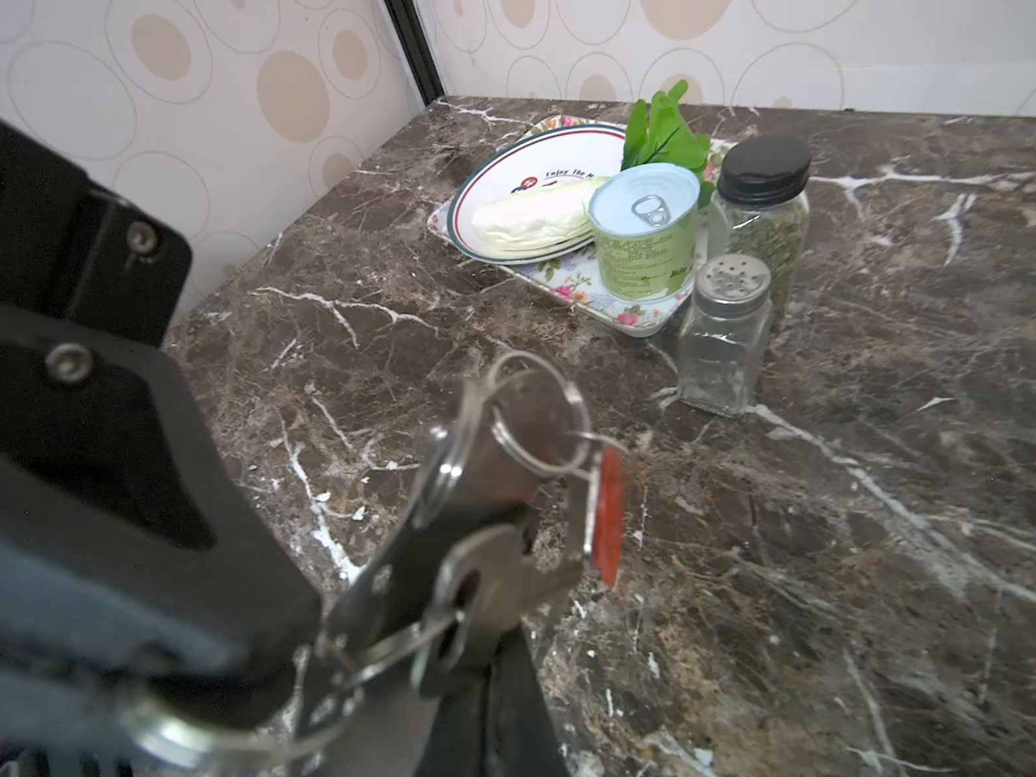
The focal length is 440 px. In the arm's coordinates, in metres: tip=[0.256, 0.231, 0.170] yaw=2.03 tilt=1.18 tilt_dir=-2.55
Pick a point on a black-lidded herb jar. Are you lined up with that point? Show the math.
Black-lidded herb jar: at (757, 215)
Going straight down, the gripper lands at: (590, 717)
Offset right in the picture ≈ 0.133 m
Offset up in the picture ≈ 0.196 m
Picture right, in the arm's axes = (cos(yaw), sin(yaw)) = (cos(2.03), sin(2.03)) = (-0.443, 0.896)
Picture up, in the arm's axes = (-sin(yaw), cos(yaw)) = (-0.896, -0.443)
Move = offset right · picture right + offset up · picture up = 0.133 · (-0.443, 0.896) + 0.196 · (-0.896, -0.443) = (-0.235, 0.032) m
Target = tip + move = (0.256, 0.231) + (-0.235, 0.032) = (0.021, 0.263) m
Distance to move = √((-0.235)² + 0.032²) = 0.237 m
Lined up (within 0.02 m)? 0.237 ≥ 0.02, so no
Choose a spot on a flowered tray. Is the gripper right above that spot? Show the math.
Flowered tray: at (569, 277)
Going straight down, the gripper lands at: (590, 717)
Offset right in the picture ≈ 0.028 m (as if seen from straight overhead; perspective puts the point's pixel left of the landing spot)
Offset up in the picture ≈ 0.292 m
Picture right, in the arm's axes = (cos(yaw), sin(yaw)) = (cos(2.03), sin(2.03)) = (-0.443, 0.896)
Picture up, in the arm's axes = (-sin(yaw), cos(yaw)) = (-0.896, -0.443)
Move = offset right · picture right + offset up · picture up = 0.028 · (-0.443, 0.896) + 0.292 · (-0.896, -0.443) = (-0.274, -0.104) m
Target = tip + move = (0.256, 0.231) + (-0.274, -0.104) = (-0.018, 0.127) m
Distance to move = √((-0.274)² + (-0.104)²) = 0.293 m
Lined up (within 0.02 m)? 0.293 ≥ 0.02, so no
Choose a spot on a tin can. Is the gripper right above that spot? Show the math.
Tin can: at (644, 209)
Going straight down, the gripper lands at: (590, 717)
Offset right in the picture ≈ 0.089 m
Offset up in the picture ≈ 0.265 m
Picture right, in the arm's axes = (cos(yaw), sin(yaw)) = (cos(2.03), sin(2.03)) = (-0.443, 0.896)
Picture up, in the arm's axes = (-sin(yaw), cos(yaw)) = (-0.896, -0.443)
Move = offset right · picture right + offset up · picture up = 0.089 · (-0.443, 0.896) + 0.265 · (-0.896, -0.443) = (-0.277, -0.038) m
Target = tip + move = (0.256, 0.231) + (-0.277, -0.038) = (-0.021, 0.193) m
Distance to move = √((-0.277)² + (-0.038)²) = 0.280 m
Lined up (within 0.02 m)? 0.280 ≥ 0.02, so no
